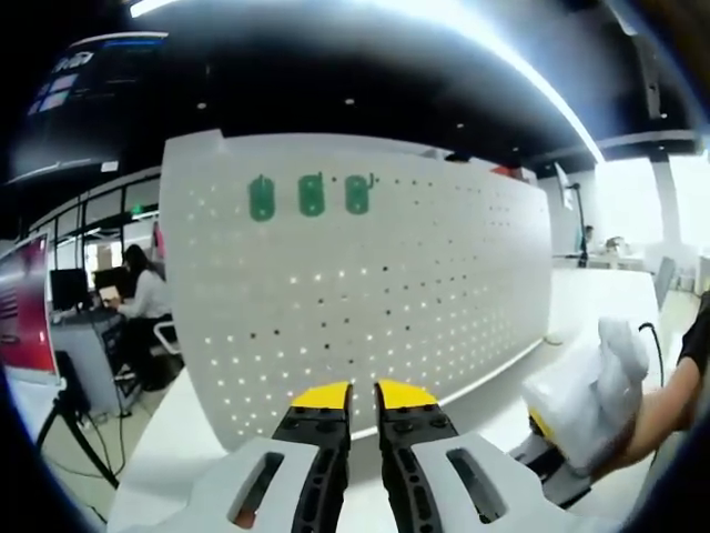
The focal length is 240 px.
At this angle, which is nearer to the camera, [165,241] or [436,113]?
[165,241]

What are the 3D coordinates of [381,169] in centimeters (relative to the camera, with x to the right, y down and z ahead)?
(2.5, -12.0, 25.9)

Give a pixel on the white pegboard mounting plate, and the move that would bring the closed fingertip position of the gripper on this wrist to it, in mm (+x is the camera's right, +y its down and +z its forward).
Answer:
(366, 278), offset (10, -43, 137)

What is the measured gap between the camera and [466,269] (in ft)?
1.038

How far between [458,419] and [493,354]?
14.3 centimetres

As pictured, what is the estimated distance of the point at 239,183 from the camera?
205mm

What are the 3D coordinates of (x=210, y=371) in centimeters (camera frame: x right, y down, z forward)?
(-16.3, 10.9, 20.3)

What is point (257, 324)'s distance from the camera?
0.727 feet

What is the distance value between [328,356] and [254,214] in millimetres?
171

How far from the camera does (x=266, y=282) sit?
0.223 meters

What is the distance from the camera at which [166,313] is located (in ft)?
4.398

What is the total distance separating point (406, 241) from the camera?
27.7cm

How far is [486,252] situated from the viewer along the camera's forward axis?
33.1 cm

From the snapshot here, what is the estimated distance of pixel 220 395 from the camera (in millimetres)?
207

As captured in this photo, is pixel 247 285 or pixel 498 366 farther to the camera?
pixel 498 366

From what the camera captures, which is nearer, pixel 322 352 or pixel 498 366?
pixel 322 352

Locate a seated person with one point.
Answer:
[139,294]

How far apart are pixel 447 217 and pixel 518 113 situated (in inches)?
137.05

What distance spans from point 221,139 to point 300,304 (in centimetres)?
289.4
